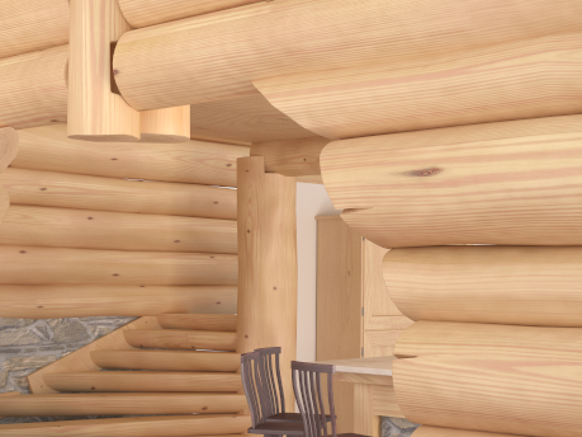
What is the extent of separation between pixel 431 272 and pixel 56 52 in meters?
3.02

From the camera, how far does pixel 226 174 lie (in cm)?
1165

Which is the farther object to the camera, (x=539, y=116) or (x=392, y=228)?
(x=392, y=228)

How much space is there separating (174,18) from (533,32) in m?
2.35

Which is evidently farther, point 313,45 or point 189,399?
point 189,399

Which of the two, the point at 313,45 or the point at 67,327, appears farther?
the point at 67,327

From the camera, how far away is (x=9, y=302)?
9865 millimetres

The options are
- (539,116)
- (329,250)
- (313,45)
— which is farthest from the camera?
(329,250)

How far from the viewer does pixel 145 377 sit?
10151mm

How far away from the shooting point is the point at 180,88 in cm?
603

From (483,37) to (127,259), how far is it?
6.60 m

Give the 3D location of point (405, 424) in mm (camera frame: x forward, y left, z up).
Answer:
(6936, -713, -1287)

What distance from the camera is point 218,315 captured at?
420 inches

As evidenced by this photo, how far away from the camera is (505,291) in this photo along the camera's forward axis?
455 cm

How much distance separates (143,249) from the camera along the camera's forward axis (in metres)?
11.0

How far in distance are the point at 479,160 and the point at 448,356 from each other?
32.1 inches

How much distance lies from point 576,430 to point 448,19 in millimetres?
1773

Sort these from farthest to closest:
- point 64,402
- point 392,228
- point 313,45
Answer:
point 64,402 → point 313,45 → point 392,228

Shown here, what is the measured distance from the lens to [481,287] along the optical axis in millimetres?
4635

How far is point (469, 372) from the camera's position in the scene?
4524 mm

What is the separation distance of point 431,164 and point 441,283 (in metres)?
0.51

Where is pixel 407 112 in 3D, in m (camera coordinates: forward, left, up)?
(4.94, -0.51, 0.46)

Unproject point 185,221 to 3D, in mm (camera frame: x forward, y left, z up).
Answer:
(11304, 1044, -37)
